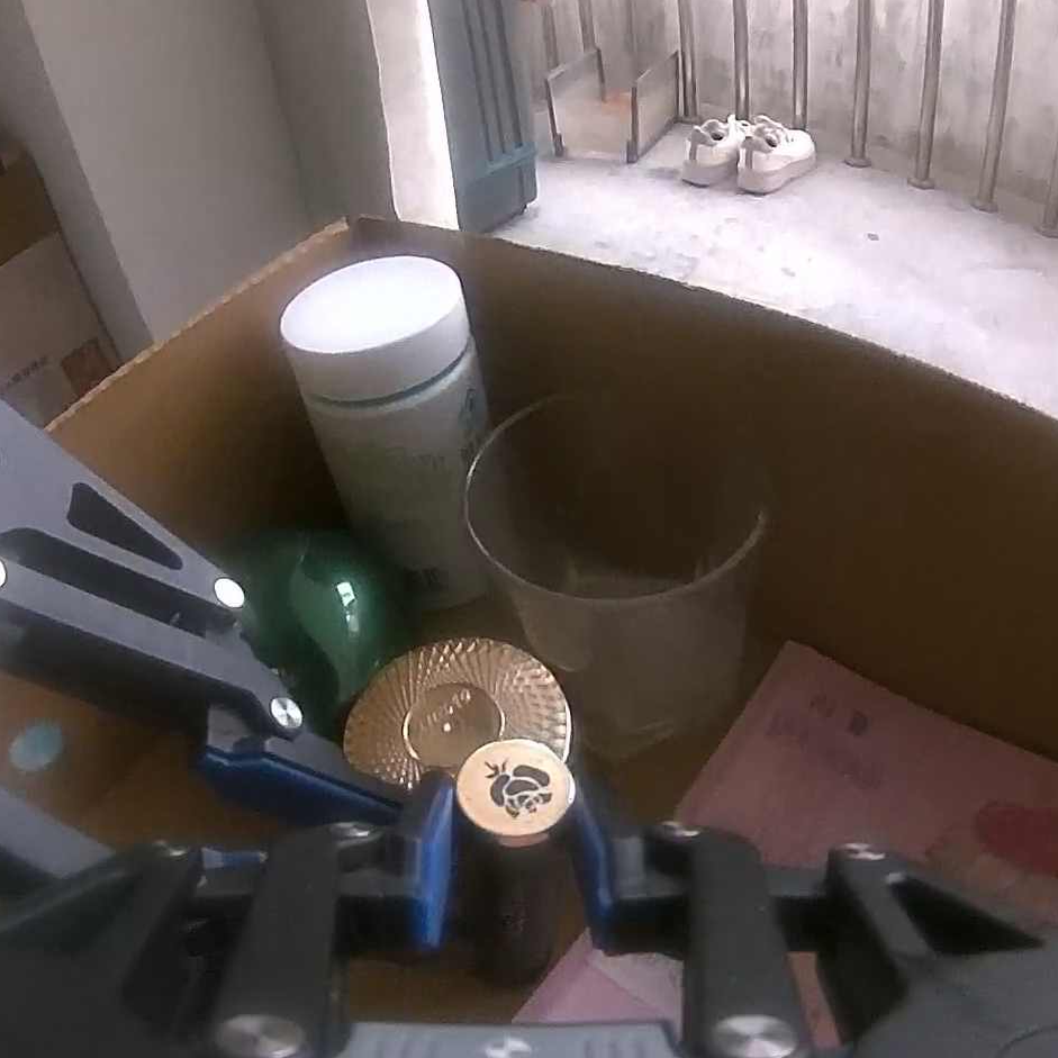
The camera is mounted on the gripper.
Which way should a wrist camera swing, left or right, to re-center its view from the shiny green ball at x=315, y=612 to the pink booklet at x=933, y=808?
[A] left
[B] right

B

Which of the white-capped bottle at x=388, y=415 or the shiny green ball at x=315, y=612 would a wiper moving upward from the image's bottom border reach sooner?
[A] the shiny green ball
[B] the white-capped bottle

A

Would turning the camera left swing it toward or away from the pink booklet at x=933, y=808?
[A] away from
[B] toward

A

